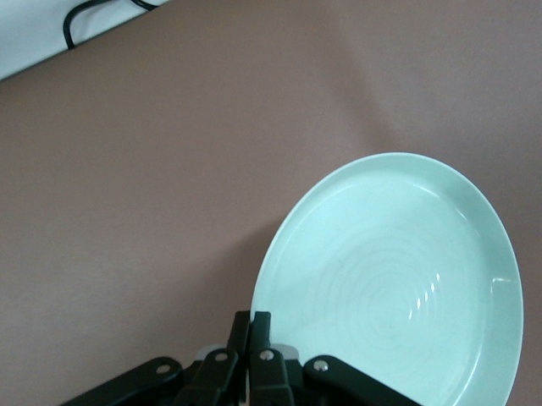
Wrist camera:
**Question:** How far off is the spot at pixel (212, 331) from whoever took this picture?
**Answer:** ~0.327 meters

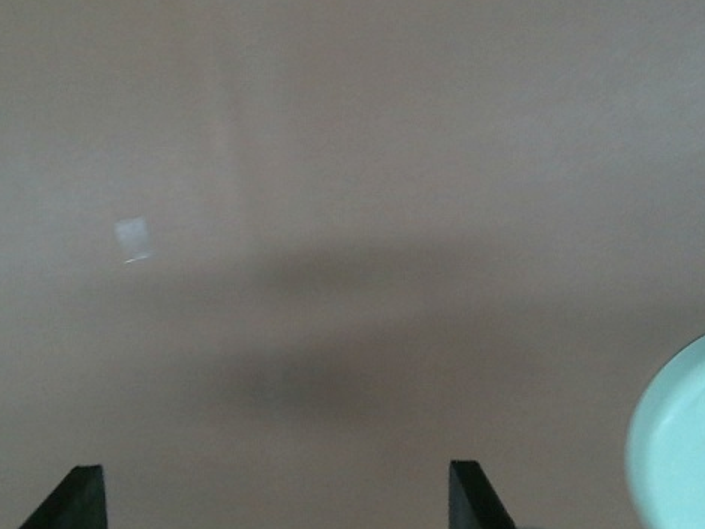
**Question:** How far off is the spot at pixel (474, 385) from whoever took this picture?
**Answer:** ~0.380 meters

